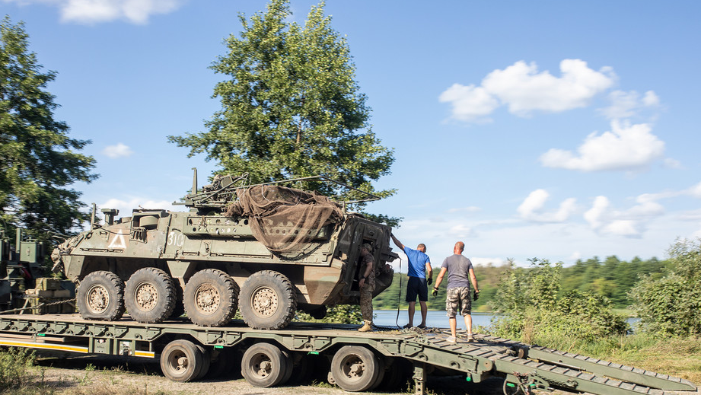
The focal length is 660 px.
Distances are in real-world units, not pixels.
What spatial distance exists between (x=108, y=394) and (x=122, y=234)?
422 cm

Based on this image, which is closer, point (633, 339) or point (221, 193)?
point (221, 193)

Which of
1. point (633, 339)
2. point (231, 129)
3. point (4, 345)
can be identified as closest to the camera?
point (4, 345)

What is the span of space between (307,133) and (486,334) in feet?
35.0

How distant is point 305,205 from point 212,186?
8.64 feet

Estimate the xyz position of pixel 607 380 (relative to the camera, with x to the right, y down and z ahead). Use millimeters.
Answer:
(3903, 2785, 10063)

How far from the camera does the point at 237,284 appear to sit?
1279 centimetres

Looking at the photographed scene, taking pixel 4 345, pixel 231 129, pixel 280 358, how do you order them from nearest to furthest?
pixel 280 358
pixel 4 345
pixel 231 129

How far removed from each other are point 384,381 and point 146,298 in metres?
5.00

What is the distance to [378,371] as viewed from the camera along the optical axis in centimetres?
1105

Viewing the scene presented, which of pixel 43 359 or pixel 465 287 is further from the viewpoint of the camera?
pixel 43 359

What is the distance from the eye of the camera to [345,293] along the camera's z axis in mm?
12664

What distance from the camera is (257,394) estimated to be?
430 inches

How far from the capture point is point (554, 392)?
11.6m

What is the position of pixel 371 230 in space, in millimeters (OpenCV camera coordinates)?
(405, 650, 13123)

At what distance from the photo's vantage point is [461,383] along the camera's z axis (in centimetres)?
1276

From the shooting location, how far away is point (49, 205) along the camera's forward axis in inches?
851

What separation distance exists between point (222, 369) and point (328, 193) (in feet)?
33.4

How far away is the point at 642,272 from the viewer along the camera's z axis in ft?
66.4

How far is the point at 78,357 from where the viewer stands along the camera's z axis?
16.4 meters

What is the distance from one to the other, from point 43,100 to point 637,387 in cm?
2084

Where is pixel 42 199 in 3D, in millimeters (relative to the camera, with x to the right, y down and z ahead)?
(-10136, 50, 21608)
